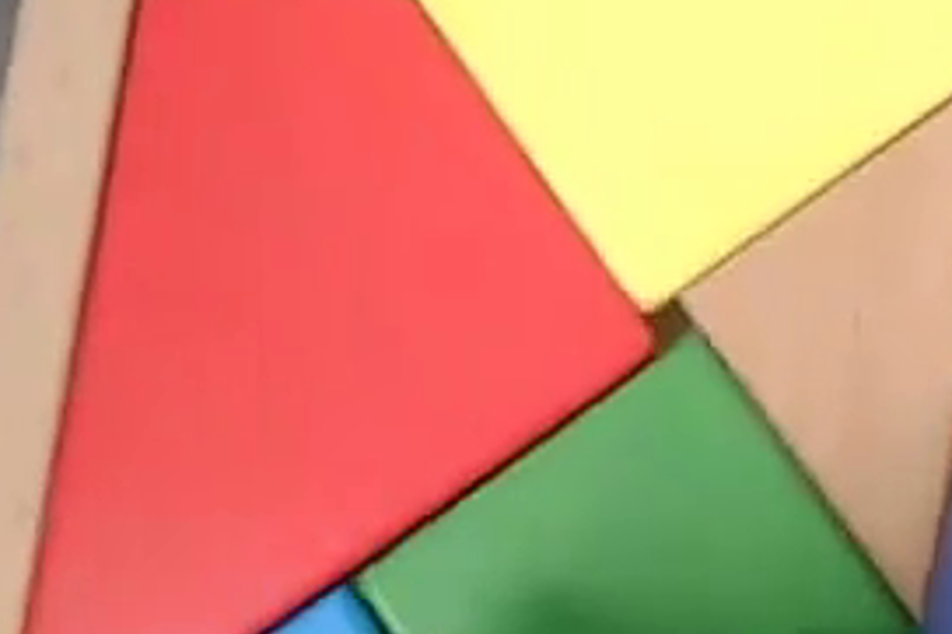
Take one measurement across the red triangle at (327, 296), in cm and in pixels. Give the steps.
True size ≈ 4.9 cm
Edge pixels: (93, 253), (644, 354)
Size in pixels = sqrt((644 - 93)^2 + (354 - 253)^2) = 560 px
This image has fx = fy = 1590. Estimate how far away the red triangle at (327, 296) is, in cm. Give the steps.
Depth = focal length * true size / size in pixels = 1590 * 4.9 / 560 = 13.9 cm
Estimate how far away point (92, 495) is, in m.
0.139
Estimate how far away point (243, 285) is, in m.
0.138
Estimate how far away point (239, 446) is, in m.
0.138
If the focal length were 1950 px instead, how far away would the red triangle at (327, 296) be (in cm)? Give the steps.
Depth = focal length * true size / size in pixels = 1950 * 4.9 / 560 = 17.1 cm
